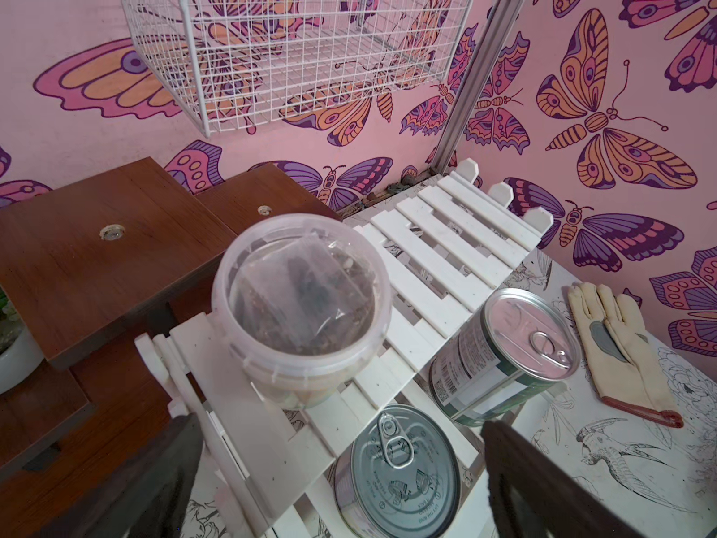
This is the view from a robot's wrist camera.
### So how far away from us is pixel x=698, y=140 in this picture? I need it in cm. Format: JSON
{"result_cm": 51.3}

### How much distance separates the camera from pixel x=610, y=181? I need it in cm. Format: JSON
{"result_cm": 61.5}

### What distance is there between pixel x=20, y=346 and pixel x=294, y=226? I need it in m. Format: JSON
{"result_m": 0.243}

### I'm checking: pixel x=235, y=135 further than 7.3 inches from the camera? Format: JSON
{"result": true}

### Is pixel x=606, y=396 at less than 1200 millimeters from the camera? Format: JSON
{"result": true}

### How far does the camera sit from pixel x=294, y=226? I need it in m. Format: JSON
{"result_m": 0.124}

